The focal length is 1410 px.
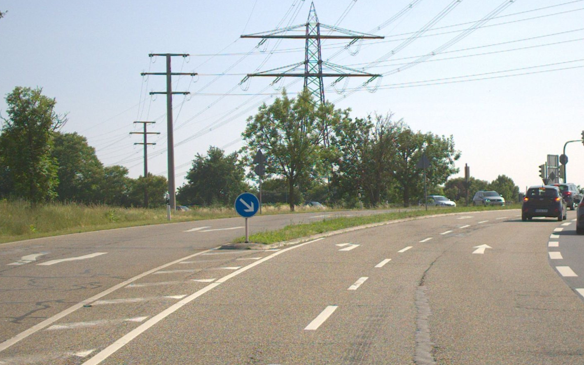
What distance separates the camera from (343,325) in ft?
51.1

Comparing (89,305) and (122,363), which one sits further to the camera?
(89,305)

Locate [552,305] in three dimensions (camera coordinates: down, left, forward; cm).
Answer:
(161, -345, 1861)

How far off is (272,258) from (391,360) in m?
16.6

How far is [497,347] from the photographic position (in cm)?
1354

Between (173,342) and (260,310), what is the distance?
12.1 ft

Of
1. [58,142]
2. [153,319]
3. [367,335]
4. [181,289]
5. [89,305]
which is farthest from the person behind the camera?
[58,142]

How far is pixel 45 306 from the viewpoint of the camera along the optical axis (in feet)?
57.9

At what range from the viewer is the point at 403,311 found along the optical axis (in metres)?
17.2

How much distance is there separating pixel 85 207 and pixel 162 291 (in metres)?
34.5

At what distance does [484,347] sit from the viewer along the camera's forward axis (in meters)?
13.5

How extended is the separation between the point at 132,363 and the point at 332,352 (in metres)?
1.96

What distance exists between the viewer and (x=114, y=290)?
65.7ft

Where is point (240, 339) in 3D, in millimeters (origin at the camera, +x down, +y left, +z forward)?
(1546, 512, 14023)

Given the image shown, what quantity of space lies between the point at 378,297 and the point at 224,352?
6.67 metres

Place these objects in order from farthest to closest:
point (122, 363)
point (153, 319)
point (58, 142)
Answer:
point (58, 142) → point (153, 319) → point (122, 363)

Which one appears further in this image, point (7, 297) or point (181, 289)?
point (181, 289)

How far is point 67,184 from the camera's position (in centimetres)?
5261

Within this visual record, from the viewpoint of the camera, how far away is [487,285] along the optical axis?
22.1 meters

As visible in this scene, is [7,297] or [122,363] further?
[7,297]

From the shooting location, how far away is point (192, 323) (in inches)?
612

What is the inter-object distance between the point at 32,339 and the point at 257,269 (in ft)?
39.0

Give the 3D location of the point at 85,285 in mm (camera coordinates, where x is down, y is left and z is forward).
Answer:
(1522, 3075, 20993)
